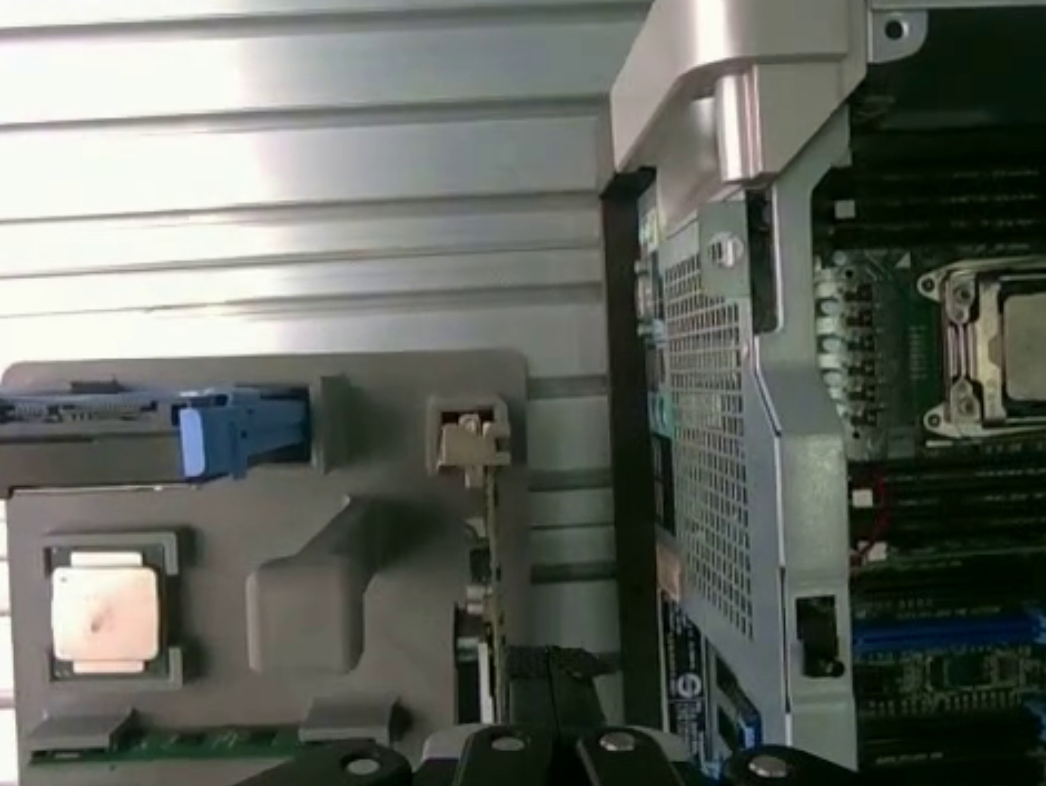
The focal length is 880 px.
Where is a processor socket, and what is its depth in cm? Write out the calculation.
Position in the image: (1040, 328)
Endpoints: (1035, 257), (1044, 430)
Size in pixels = sqrt((1044 - 1035)**2 + (430 - 257)**2) = 173 px
Actual size ~ 7.2 cm
Distance from the camera = focal length * actual size / size in pixels = 880 * 7.2 / 173 = 36.6 cm
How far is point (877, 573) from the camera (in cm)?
36.1
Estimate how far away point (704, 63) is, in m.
0.209
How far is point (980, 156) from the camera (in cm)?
35.6
